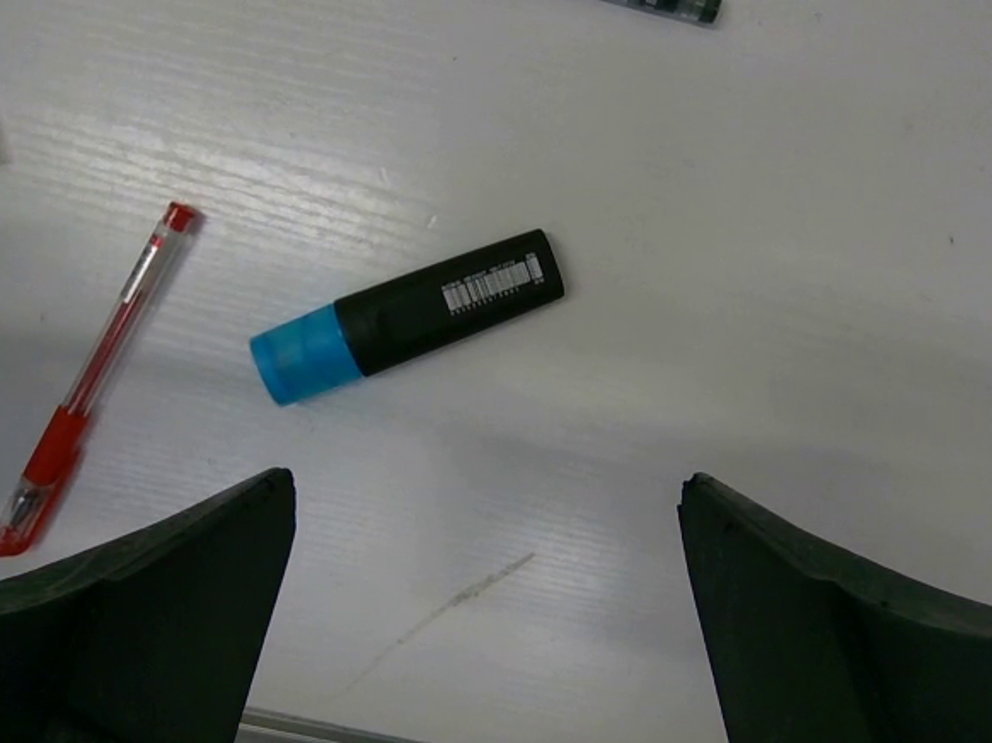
**Question:** How far across, left or right, is the red pen @ (98, 374) from the jaws?
A) right 14.1 centimetres B) left 14.1 centimetres
**Answer:** B

**Question:** Distance the end effector must still advance to draw level with the red pen @ (98, 374)?
A) 16.0 centimetres B) 7.6 centimetres
**Answer:** B

